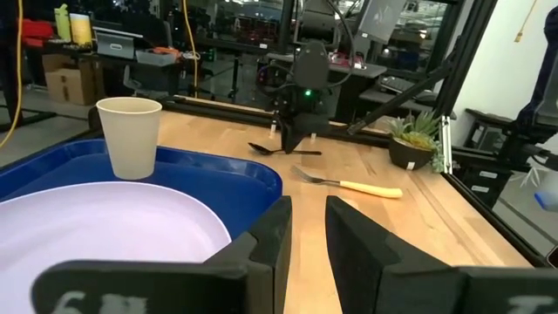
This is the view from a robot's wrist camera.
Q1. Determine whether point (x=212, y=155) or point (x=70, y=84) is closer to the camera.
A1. point (x=212, y=155)

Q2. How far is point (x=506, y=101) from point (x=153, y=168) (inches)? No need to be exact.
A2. 151

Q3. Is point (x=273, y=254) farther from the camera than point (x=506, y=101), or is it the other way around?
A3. point (x=506, y=101)

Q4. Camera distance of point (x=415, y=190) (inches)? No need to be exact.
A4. 24

